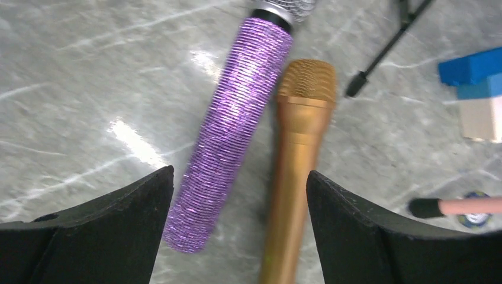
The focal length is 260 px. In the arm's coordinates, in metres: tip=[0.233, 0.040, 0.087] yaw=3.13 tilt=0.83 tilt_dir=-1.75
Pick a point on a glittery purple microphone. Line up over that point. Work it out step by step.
Glittery purple microphone: at (236, 124)
Where the gripper would land: (232, 163)
Error right in the picture ≈ 0.002 m
Error up in the picture ≈ 0.029 m
Picture right, in the arm's axes = (cos(yaw), sin(yaw)) = (cos(3.13), sin(3.13)) = (-1.000, 0.012)
Picture up, in the arm's axes = (-sin(yaw), cos(yaw)) = (-0.012, -1.000)
Move = error right × picture right + error up × picture up = 0.002 × (-1.000, 0.012) + 0.029 × (-0.012, -1.000) = (-0.002, -0.029) m
Goal = tip + move = (0.233, 0.040) + (-0.002, -0.029) = (0.231, 0.011) m
Distance to move = √((-0.002)² + (-0.029)²) = 0.029 m
Lined up before the move (within 0.02 m)? 0.029 ≥ 0.02, so no
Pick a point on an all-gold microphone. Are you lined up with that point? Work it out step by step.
All-gold microphone: at (299, 154)
Where the gripper would land: (232, 163)
Error right in the picture ≈ 0.050 m
Error up in the picture ≈ 0.007 m
Picture right, in the arm's axes = (cos(yaw), sin(yaw)) = (cos(3.13), sin(3.13)) = (-1.000, 0.012)
Picture up, in the arm's axes = (-sin(yaw), cos(yaw)) = (-0.012, -1.000)
Move = error right × picture right + error up × picture up = 0.050 × (-1.000, 0.012) + 0.007 × (-0.012, -1.000) = (-0.050, -0.006) m
Goal = tip + move = (0.233, 0.040) + (-0.050, -0.006) = (0.183, 0.034) m
Distance to move = √((-0.050)² + (-0.006)²) = 0.050 m
Lined up (within 0.02 m)? 0.050 ≥ 0.02, so no
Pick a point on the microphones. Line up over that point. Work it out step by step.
Microphones: at (456, 207)
Where the gripper would land: (232, 163)
Error right in the picture ≈ 0.197 m
Error up in the picture ≈ -0.043 m
Picture right, in the arm's axes = (cos(yaw), sin(yaw)) = (cos(3.13), sin(3.13)) = (-1.000, 0.012)
Picture up, in the arm's axes = (-sin(yaw), cos(yaw)) = (-0.012, -1.000)
Move = error right × picture right + error up × picture up = 0.197 × (-1.000, 0.012) + (-0.043) × (-0.012, -1.000) = (-0.196, 0.045) m
Goal = tip + move = (0.233, 0.040) + (-0.196, 0.045) = (0.037, 0.085) m
Distance to move = √((-0.196)² + 0.045²) = 0.201 m
Lined up before the move (within 0.02 m)? 0.201 ≥ 0.02, so no
